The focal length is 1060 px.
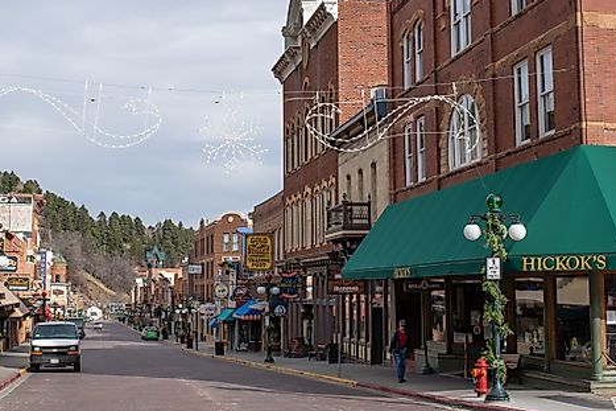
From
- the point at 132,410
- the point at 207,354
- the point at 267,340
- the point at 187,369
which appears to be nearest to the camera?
the point at 132,410

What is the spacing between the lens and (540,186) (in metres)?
24.5

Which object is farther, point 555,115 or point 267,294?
point 267,294

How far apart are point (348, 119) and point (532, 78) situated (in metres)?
19.9

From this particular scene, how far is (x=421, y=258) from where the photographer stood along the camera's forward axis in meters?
29.2

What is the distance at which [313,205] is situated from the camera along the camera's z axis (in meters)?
52.6

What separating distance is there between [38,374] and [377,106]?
15.7 meters

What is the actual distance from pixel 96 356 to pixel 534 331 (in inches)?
1400

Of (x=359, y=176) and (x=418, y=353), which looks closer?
(x=418, y=353)

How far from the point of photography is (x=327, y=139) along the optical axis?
4828cm

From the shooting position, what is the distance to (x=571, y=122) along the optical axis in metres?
24.5

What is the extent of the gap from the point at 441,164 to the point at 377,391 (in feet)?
27.0

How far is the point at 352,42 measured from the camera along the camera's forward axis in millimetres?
48500

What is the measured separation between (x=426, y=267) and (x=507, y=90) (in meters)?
5.17

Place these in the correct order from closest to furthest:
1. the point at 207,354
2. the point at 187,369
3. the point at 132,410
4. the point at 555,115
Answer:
the point at 132,410 < the point at 555,115 < the point at 187,369 < the point at 207,354

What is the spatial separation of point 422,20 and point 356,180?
9685 mm

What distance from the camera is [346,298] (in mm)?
46297

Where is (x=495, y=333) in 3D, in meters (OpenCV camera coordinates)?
(3.95, 2.70, 23.00)

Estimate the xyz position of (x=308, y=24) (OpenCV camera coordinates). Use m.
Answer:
(0.00, -9.13, 53.28)

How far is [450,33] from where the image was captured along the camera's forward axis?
1307 inches

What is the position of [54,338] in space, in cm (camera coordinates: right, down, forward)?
(-951, 502, 3935)

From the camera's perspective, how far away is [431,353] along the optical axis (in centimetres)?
3456

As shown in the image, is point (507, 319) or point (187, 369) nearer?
point (507, 319)
